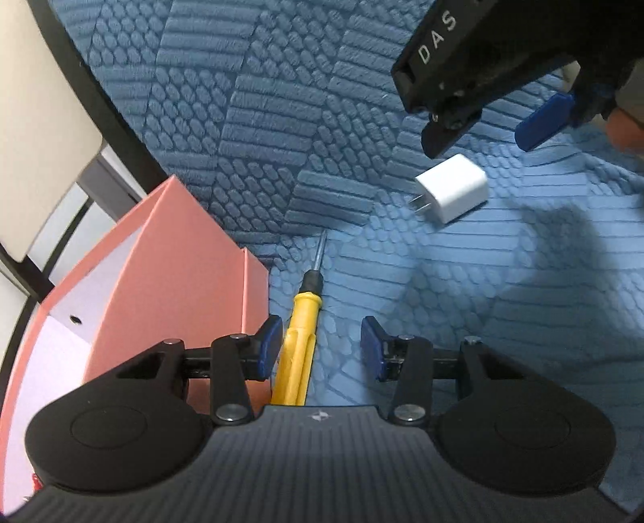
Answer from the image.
Measured from the camera, the spot at (69,348) is 12 in away.
The estimated distance from the spot at (69,348) to the spot at (201,172) is 13 in.
From the viewpoint of this photo, the spot at (506,189) is 8 in away.
A string stretched from the spot at (506,189) to the spot at (243,406) would measure 9 in.
